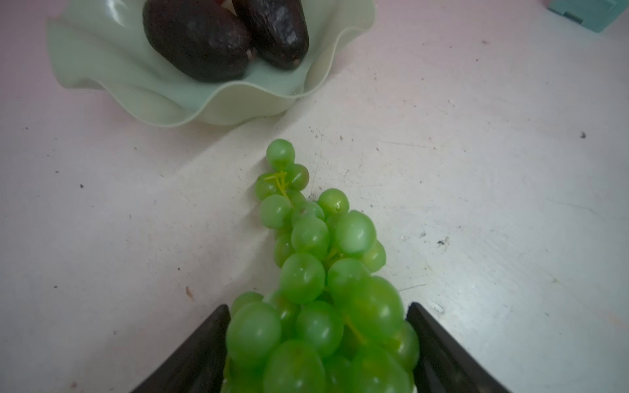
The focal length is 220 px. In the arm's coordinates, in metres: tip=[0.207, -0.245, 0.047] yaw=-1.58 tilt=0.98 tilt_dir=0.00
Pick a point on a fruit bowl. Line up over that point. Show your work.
Fruit bowl: at (112, 67)
Going straight down, the gripper lands at: (315, 321)
Gap right in the picture ≈ -0.144 m
Gap up in the picture ≈ 0.150 m
Picture right, in the arm's axes = (cos(yaw), sin(yaw)) = (cos(-1.58), sin(-1.58)) = (-0.009, -1.000)
Picture up, in the arm's axes = (-sin(yaw), cos(yaw)) = (1.000, -0.009)
Move = gap right × picture right + gap up × picture up = -0.144 × (-0.009, -1.000) + 0.150 × (1.000, -0.009) = (0.151, 0.143) m
Target = tip + move = (0.207, -0.245) + (0.151, 0.143) = (0.358, -0.102) m
Length of the move = √(0.151² + 0.143²) = 0.208 m
Lined up before the move (within 0.02 m)? 0.208 ≥ 0.02, so no
